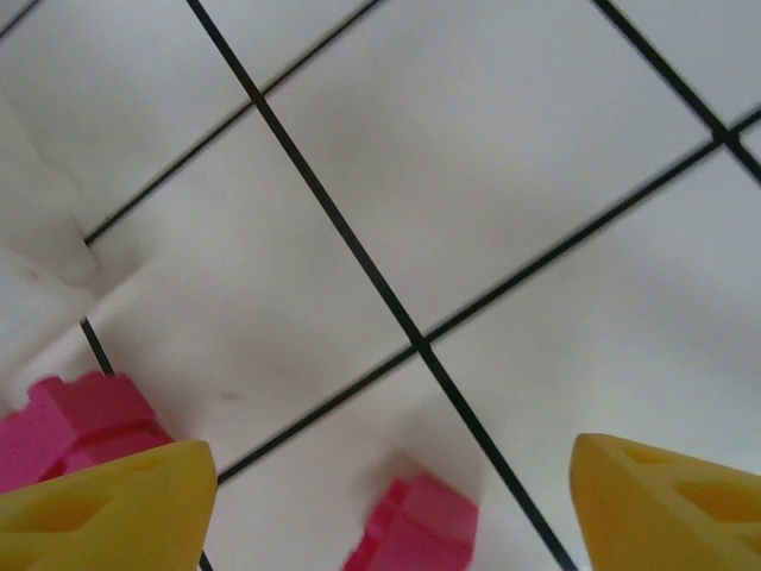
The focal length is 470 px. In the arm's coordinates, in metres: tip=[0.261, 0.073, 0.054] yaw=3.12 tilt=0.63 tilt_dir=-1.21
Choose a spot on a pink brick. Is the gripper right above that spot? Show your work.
Pink brick: pixel (416, 524)
Spot straight below the gripper: (430, 425)
Gap right in the image ≈ 0.000 m
Gap up in the image ≈ -0.019 m
Image right, in the arm's axes = (cos(yaw), sin(yaw)) = (cos(3.12), sin(3.12)) = (-1.000, 0.022)
Image up, in the arm's axes = (-sin(yaw), cos(yaw)) = (-0.022, -1.000)
Move = gap right * image right + gap up * image up = 0.000 * (-1.000, 0.022) + (-0.019) * (-0.022, -1.000) = (0.000, 0.019) m
New position = tip + move = (0.261, 0.073) + (0.000, 0.019) = (0.261, 0.092) m
Distance to move = sqrt(0.000^2 + 0.019^2) = 0.019 m
Lined up (within 0.02 m)? 0.019 < 0.02, so yes
